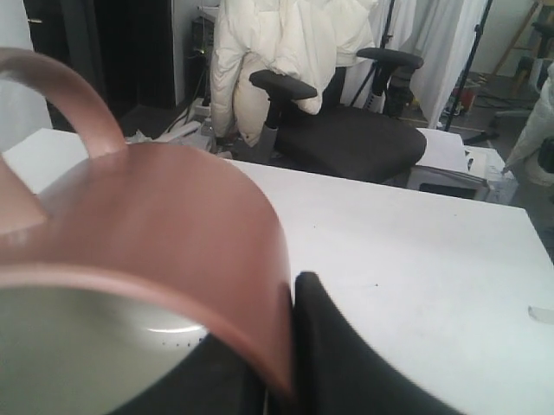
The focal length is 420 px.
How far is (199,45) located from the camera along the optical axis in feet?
7.205

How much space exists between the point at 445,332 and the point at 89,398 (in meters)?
0.370

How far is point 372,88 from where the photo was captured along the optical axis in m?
1.784

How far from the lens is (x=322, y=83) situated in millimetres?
1483

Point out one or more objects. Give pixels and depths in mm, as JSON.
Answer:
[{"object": "pink mug", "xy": [173, 224], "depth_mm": 92}, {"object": "office chair", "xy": [347, 139], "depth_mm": 1403}]

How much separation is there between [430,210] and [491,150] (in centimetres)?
144.4

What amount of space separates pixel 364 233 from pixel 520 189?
58.02 inches

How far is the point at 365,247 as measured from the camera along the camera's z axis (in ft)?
1.682

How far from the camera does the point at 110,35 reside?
6.374 feet

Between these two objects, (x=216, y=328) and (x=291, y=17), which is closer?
(x=216, y=328)

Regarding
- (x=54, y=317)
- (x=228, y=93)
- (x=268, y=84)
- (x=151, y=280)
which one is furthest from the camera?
(x=228, y=93)

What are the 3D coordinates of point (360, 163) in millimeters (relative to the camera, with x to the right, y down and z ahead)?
(251, -73, 1269)

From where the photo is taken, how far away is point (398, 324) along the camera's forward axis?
420 mm

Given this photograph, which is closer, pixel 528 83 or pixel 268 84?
pixel 268 84

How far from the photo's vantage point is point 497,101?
295.6 cm

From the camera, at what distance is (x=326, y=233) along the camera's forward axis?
53.0 cm

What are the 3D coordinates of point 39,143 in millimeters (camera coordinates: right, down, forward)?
(-346, -65, 628)

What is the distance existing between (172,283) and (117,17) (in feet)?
7.058
